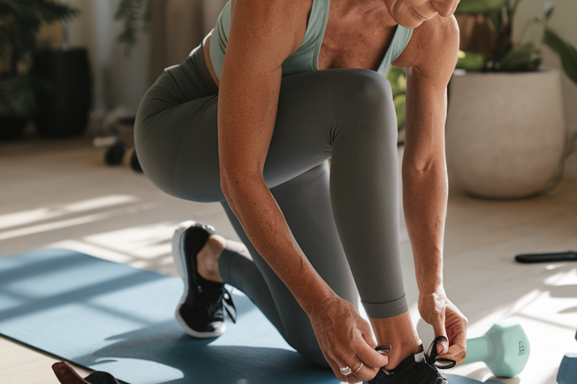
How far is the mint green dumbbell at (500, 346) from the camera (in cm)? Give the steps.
Edges: (466, 349), (530, 349)
Actual size ≈ 10.3 cm
Size in pixels = 530 - 466 = 64 px
Focal length ≈ 960 px
Distance from the camera = focal length × actual size / size in pixels = 960 × 10.3 / 64 = 154.5 cm
